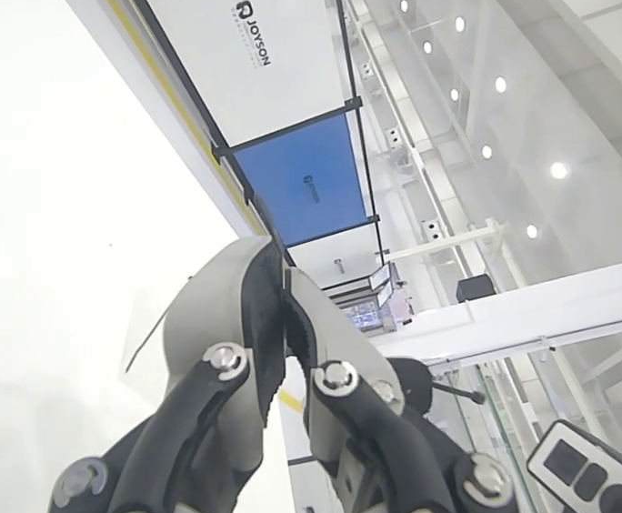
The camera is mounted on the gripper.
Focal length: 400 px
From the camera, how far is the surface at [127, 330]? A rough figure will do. Roughly 0.30 m
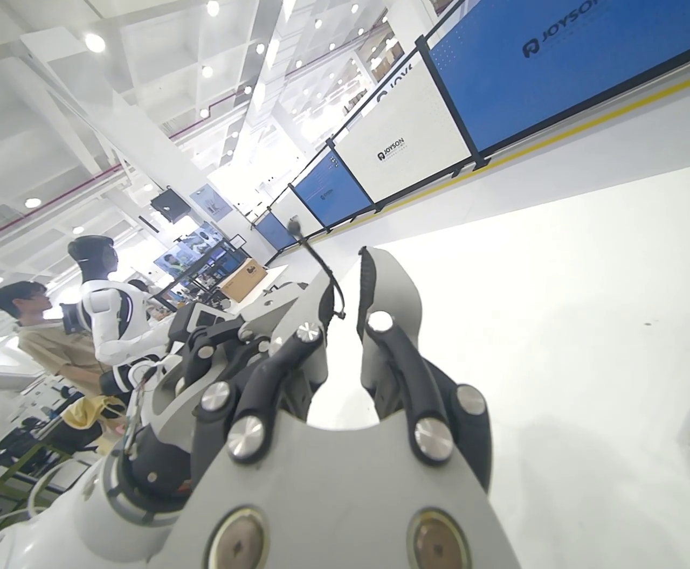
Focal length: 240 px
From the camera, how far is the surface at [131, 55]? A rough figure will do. Roughly 3.17 m
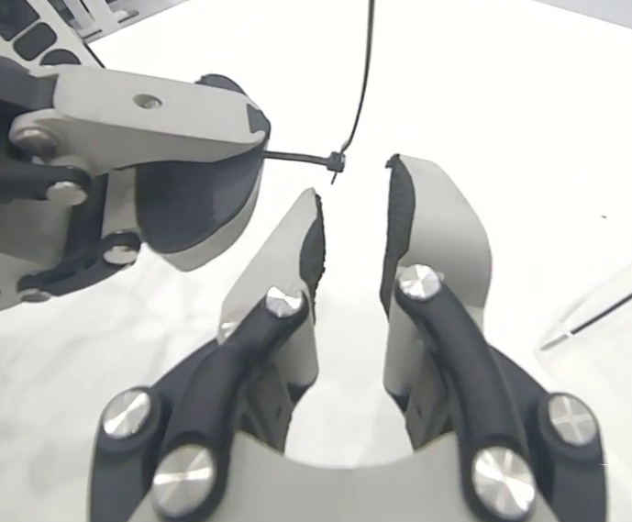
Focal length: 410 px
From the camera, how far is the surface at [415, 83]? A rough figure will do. Roughly 0.35 m
